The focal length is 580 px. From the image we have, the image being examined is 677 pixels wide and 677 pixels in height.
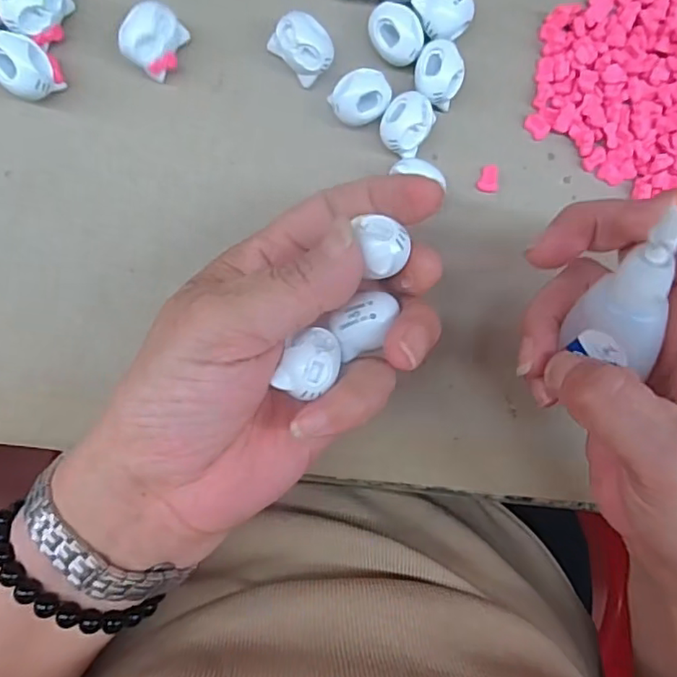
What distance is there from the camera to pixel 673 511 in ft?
0.559

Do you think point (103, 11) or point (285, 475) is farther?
point (103, 11)

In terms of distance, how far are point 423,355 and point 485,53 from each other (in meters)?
0.160

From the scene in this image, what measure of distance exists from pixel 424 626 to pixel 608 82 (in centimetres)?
25.4

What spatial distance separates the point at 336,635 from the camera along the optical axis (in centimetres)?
23.2

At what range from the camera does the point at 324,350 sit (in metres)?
0.196

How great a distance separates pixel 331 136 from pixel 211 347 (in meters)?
0.129

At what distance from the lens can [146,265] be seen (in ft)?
0.846

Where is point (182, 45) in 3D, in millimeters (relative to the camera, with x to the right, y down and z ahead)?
(-66, -124, 249)

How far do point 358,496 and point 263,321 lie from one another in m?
0.168

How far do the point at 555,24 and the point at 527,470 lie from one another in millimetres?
209

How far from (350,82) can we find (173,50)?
2.94 inches

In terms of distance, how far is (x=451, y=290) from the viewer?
0.269 metres

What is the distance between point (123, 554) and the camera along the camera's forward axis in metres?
0.203

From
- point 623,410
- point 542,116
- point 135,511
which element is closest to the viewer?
point 623,410

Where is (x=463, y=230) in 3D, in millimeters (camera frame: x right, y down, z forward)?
(59, -51, 268)

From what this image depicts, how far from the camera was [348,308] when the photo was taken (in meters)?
0.202

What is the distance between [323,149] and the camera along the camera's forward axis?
0.261 metres

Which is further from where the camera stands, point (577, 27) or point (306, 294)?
point (577, 27)

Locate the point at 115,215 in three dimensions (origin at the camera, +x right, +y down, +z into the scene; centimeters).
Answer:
(-9.6, -5.3, 25.6)

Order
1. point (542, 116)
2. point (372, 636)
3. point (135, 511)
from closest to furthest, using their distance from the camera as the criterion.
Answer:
1. point (135, 511)
2. point (372, 636)
3. point (542, 116)

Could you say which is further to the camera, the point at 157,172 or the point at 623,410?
the point at 157,172

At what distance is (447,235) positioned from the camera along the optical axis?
26.7cm
